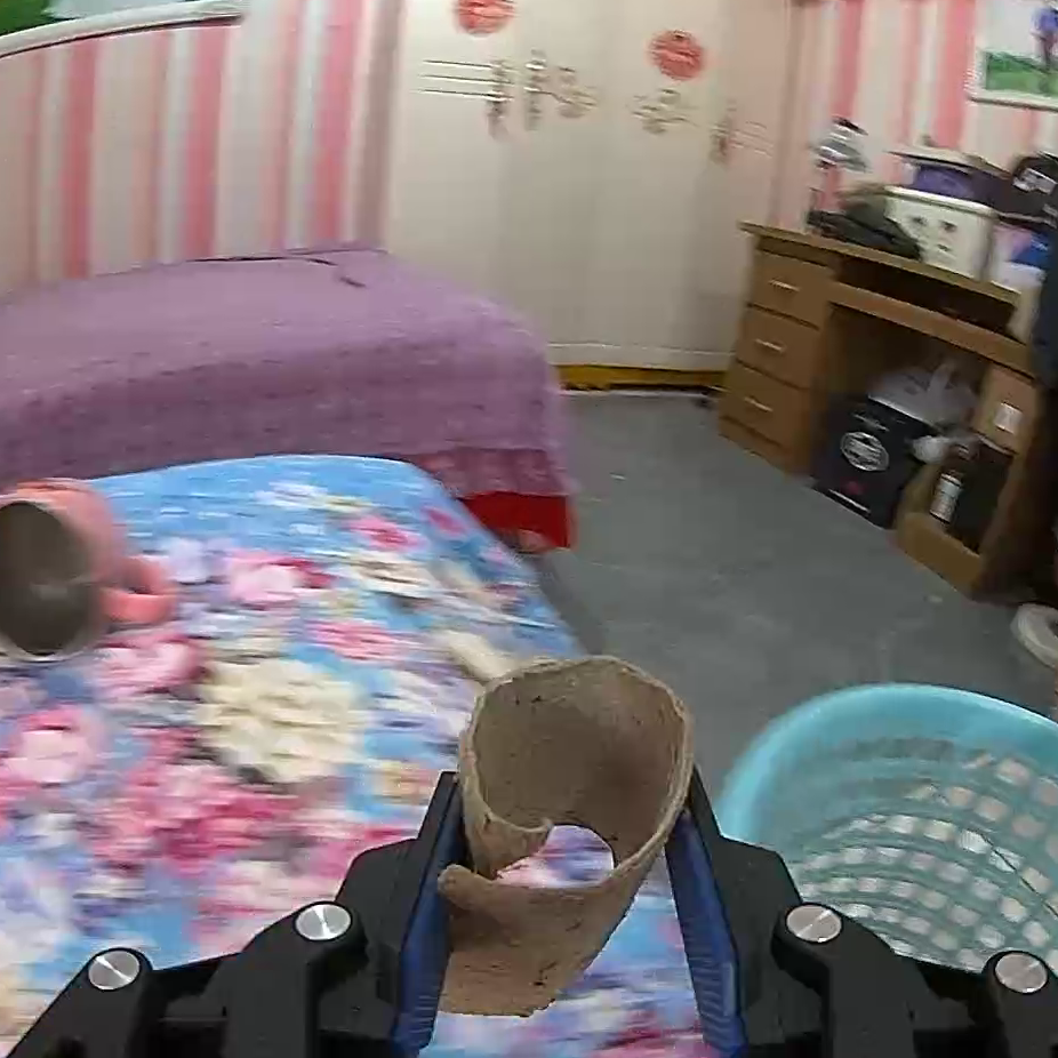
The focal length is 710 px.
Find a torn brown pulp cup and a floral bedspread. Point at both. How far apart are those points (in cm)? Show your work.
Torn brown pulp cup: at (568, 806), depth: about 12.2 cm
Floral bedspread: at (225, 806), depth: about 21.3 cm
Offset in the image plane: about 11.9 cm
Depth offset = 21.3 - 12.2 = 9.1 cm
Straight-line distance = sqrt(offset in the image plane^2 + depth offset^2) = sqrt(11.9^2 + 9.1^2) = 15.0 cm
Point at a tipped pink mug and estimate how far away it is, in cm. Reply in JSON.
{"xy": [54, 586], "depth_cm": 27.8}
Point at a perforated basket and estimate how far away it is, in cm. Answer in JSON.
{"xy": [1002, 838], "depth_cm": 31.0}
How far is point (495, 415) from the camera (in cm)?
102.7
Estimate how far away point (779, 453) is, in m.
2.088
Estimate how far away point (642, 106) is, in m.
2.066
